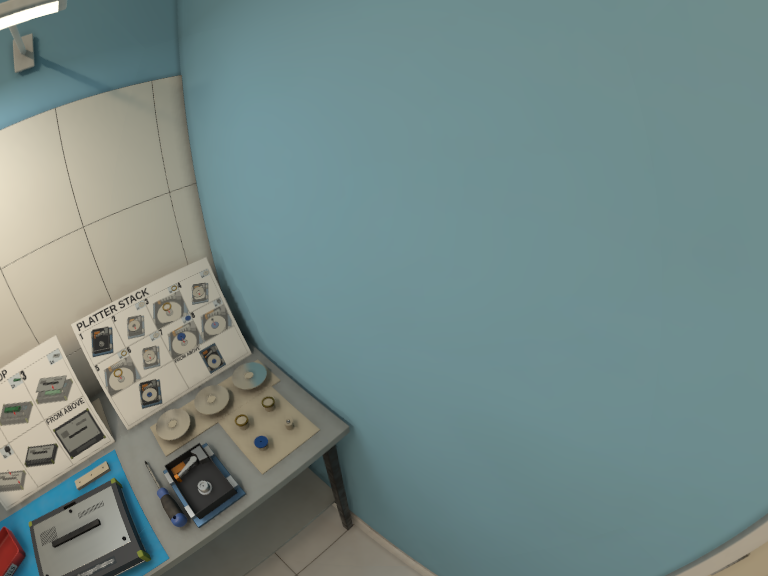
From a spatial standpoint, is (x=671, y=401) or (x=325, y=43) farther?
(x=325, y=43)

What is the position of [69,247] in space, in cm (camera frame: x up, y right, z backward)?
(9.8, -76.0, -61.4)

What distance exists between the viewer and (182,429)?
2.270 ft

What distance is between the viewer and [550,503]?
452mm

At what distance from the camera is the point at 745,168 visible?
15.7 cm

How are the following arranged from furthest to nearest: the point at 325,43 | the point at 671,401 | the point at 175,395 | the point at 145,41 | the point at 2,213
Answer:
1. the point at 175,395
2. the point at 145,41
3. the point at 2,213
4. the point at 325,43
5. the point at 671,401

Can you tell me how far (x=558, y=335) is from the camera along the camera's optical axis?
343mm

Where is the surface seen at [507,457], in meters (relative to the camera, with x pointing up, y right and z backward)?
(-0.259, 0.189, -0.476)

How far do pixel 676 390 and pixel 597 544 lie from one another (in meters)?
0.370

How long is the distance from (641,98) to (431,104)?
20.5 cm

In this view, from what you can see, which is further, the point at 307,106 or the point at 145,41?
the point at 145,41

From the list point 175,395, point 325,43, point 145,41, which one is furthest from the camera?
point 175,395

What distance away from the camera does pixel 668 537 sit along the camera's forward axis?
30.8 centimetres

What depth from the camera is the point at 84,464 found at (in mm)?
576

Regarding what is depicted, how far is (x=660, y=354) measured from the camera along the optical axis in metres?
0.266

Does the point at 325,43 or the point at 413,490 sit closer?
the point at 325,43

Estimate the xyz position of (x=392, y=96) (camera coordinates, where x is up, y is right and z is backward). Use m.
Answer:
(0.212, 0.009, -0.353)

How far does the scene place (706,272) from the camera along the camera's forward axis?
8.32 inches

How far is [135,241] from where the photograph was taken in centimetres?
75.8

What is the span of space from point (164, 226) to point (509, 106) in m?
0.880

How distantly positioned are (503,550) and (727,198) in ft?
2.589

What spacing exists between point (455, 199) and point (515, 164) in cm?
8.0

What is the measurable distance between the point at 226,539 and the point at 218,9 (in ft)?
4.856
